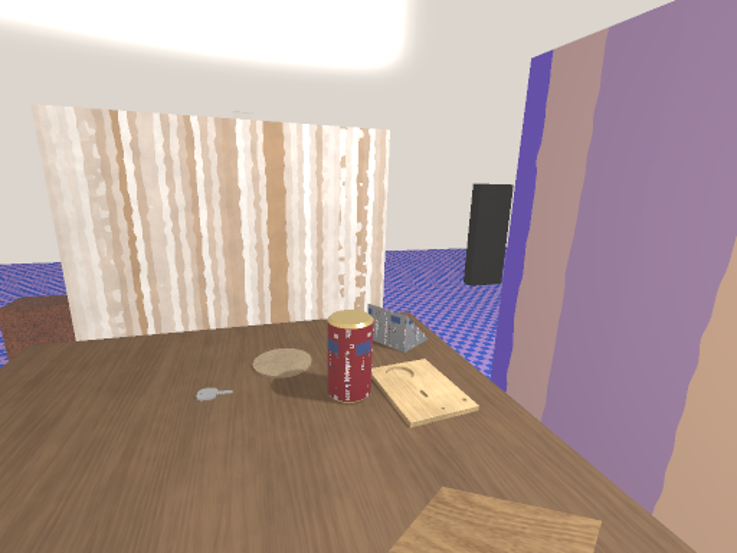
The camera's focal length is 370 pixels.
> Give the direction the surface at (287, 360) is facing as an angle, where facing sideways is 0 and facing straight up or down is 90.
around 90 degrees
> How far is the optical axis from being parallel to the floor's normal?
around 75 degrees
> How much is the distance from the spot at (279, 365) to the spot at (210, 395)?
around 121 mm
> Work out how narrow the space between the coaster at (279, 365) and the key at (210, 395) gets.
around 57 mm
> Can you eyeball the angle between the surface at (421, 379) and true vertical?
around 88 degrees
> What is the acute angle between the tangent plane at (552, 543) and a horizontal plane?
around 23 degrees
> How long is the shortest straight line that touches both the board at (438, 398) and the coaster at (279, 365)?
around 100 mm
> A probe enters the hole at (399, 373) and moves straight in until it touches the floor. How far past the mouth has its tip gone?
around 6 mm
